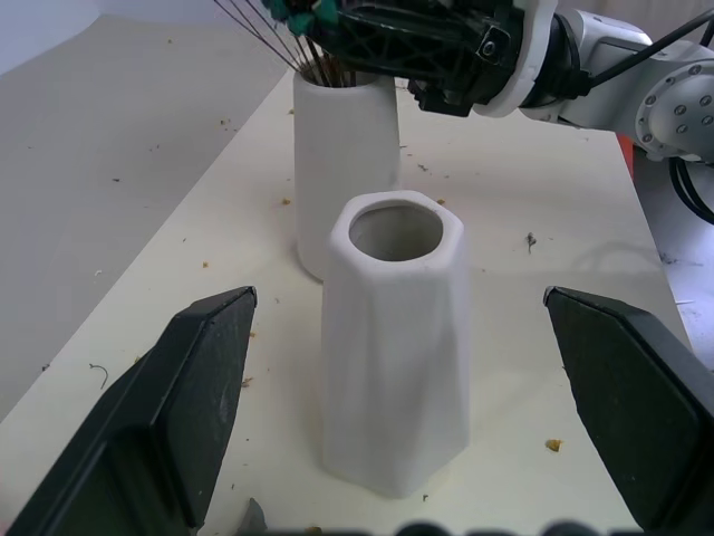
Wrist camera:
- Need depth of point <463, 36> from the camera. Answer in meters.
- Estimated at 0.205 m.
- what is distance of point <509, 390> to the camera
Answer in meters.
- The depth is 0.260 m.
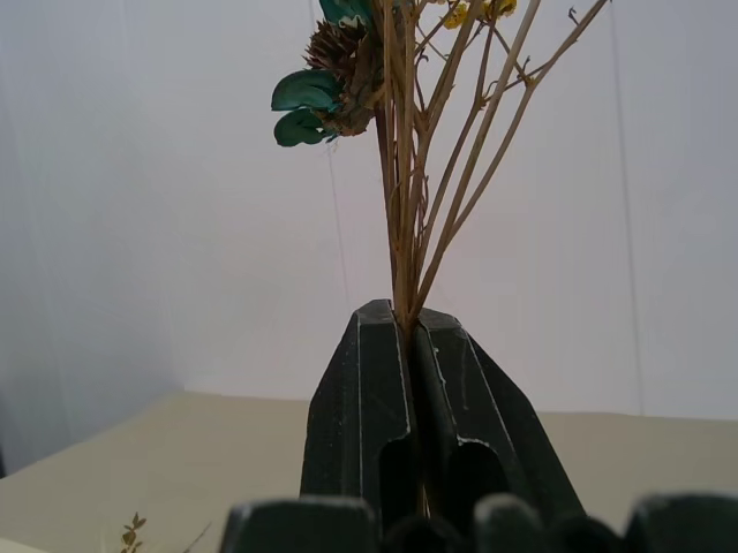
- Need depth of point <362, 93> from the camera. Answer in meters.
- Estimated at 0.101 m.
- what is distance of point <396, 240> to the camera
Answer in meters.
- The depth is 0.093 m.
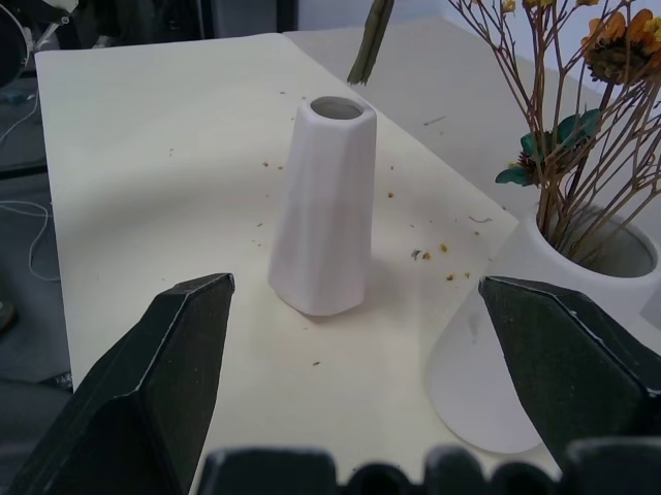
- Need depth of point <19, 47> from the camera. Answer in meters.
- Estimated at 0.265 m.
- what is distance of point <531, 366> to the camera
Answer in meters.
- The depth is 0.083 m.
